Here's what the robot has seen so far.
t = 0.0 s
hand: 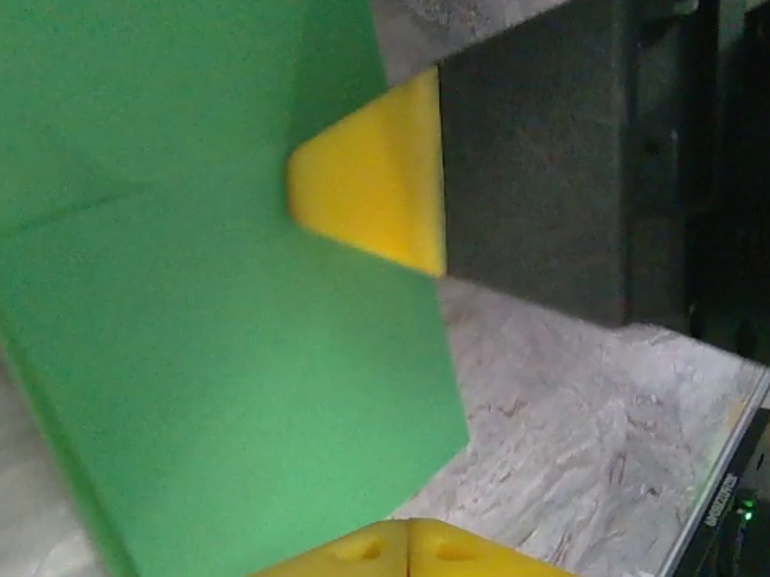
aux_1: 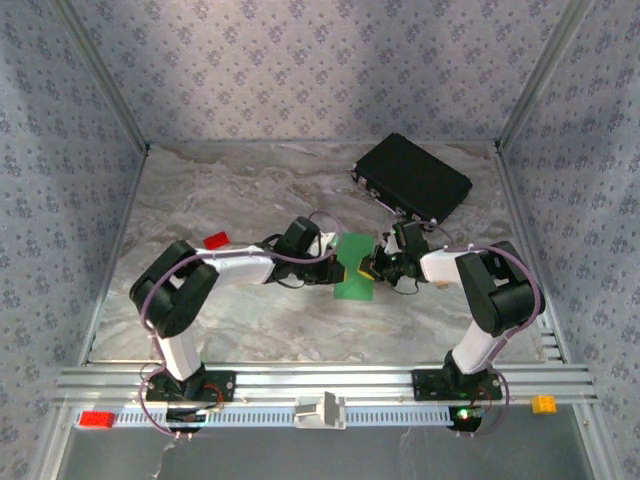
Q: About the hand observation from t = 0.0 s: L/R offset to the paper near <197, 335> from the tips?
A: left: 1.6 inches
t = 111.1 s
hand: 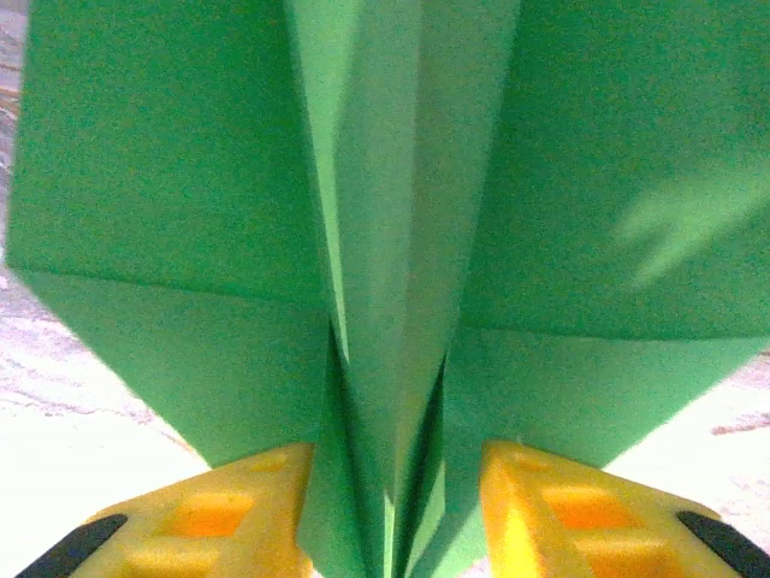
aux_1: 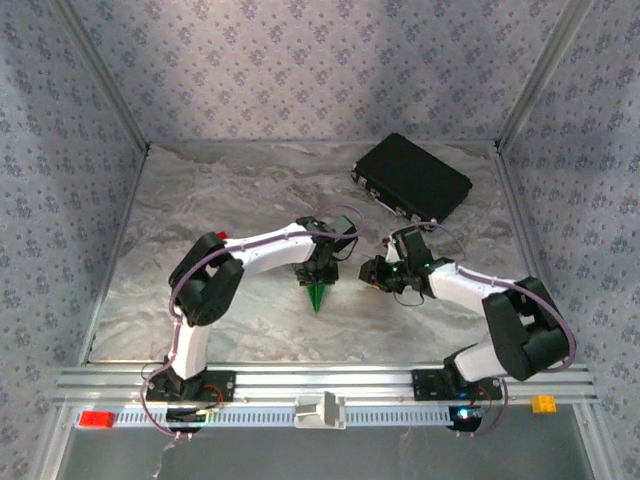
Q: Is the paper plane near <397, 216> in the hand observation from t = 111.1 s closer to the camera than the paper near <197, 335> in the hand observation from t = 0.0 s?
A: yes
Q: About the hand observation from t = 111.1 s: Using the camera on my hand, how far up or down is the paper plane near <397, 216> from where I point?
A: up: 1.9 inches
